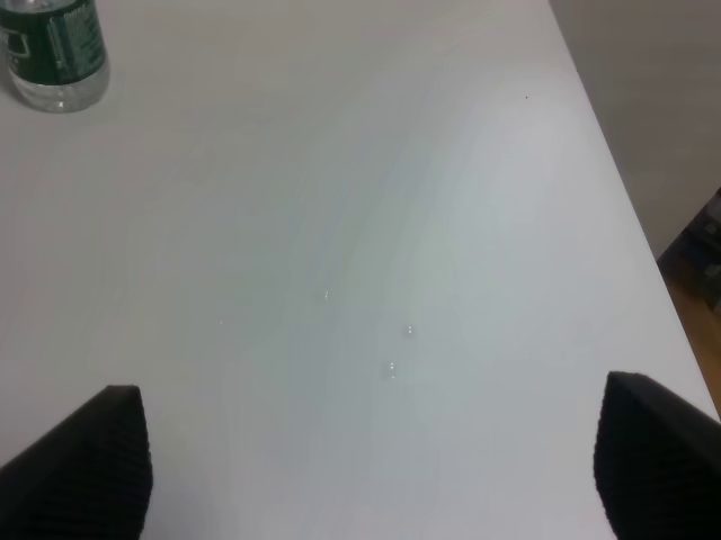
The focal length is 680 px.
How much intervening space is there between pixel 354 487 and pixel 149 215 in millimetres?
195

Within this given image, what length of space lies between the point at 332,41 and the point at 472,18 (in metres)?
0.126

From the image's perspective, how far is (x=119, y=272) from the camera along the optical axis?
371 millimetres

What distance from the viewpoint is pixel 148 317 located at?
35.7cm

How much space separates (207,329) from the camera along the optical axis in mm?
357

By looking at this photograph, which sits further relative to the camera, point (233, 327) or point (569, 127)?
point (569, 127)

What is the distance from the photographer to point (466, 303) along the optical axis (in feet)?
1.285

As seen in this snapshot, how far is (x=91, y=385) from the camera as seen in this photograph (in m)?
0.330

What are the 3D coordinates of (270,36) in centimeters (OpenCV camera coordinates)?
(-6.9, -17.5, 51.6)

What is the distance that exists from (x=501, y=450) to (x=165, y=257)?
207 millimetres

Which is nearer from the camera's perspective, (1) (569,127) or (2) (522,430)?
(2) (522,430)

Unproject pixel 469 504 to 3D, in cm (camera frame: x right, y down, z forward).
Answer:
(4.9, 10.9, 32.1)

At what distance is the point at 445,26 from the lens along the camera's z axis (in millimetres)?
555

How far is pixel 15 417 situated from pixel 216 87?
0.839 feet

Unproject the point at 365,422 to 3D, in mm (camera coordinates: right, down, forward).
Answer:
(1, 75, 338)

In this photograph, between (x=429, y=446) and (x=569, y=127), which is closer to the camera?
(x=429, y=446)

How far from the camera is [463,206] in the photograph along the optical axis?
43.8 centimetres

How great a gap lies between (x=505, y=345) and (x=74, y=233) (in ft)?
0.805

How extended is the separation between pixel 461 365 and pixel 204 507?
14.7 centimetres

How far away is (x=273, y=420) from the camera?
332mm

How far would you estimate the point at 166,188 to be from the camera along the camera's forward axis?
412 millimetres
